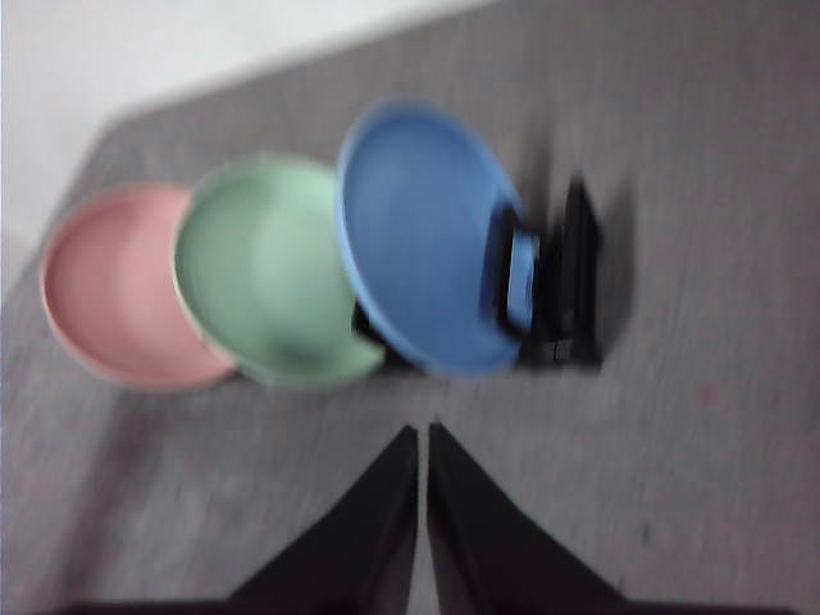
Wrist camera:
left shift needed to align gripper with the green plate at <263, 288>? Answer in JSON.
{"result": true}
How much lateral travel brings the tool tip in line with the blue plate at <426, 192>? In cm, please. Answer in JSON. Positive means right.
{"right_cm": 0.4}
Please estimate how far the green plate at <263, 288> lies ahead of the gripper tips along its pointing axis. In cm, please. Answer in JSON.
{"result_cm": 34.5}
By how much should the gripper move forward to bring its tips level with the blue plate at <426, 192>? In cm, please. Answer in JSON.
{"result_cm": 30.6}
